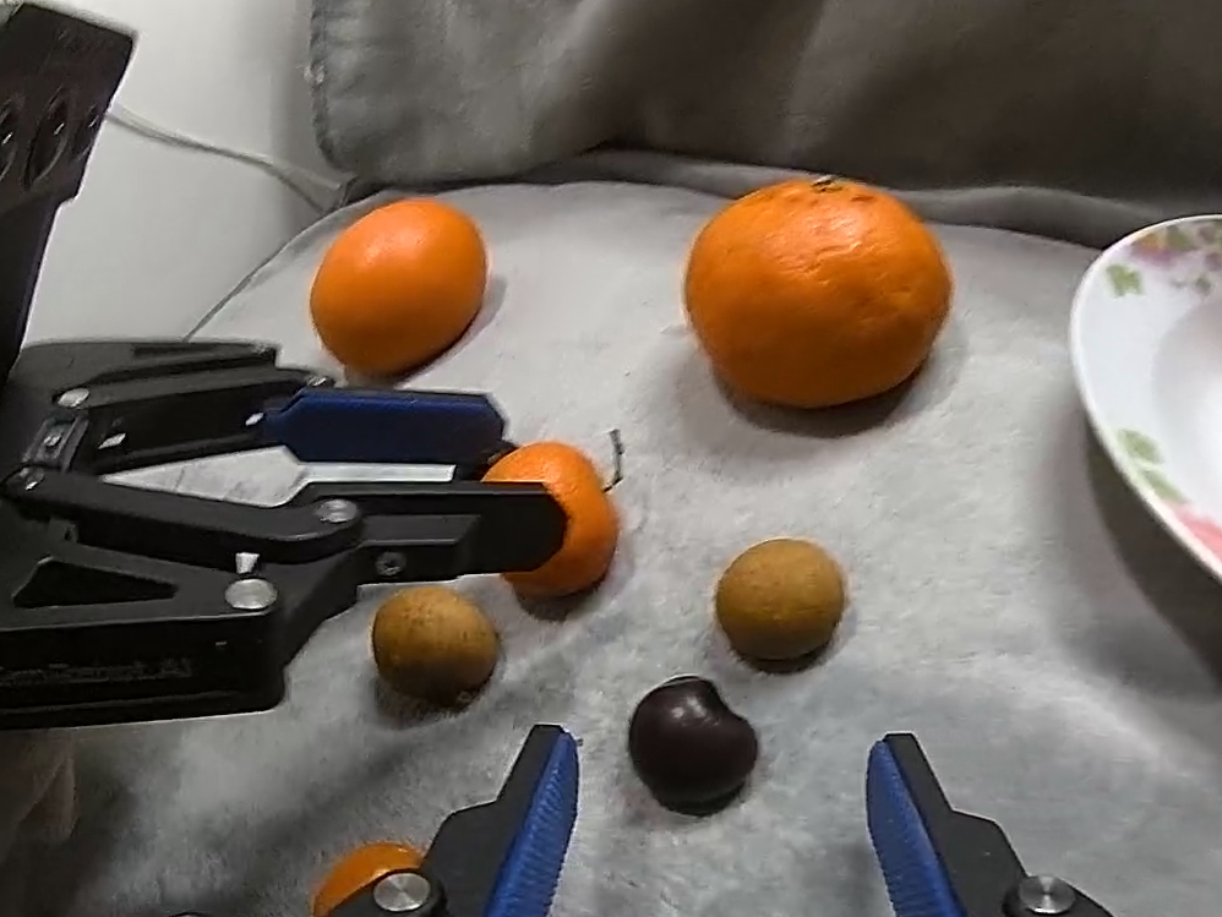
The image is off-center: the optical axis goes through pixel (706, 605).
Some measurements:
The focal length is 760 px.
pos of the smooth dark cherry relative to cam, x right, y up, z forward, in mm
(-4, -34, 134)

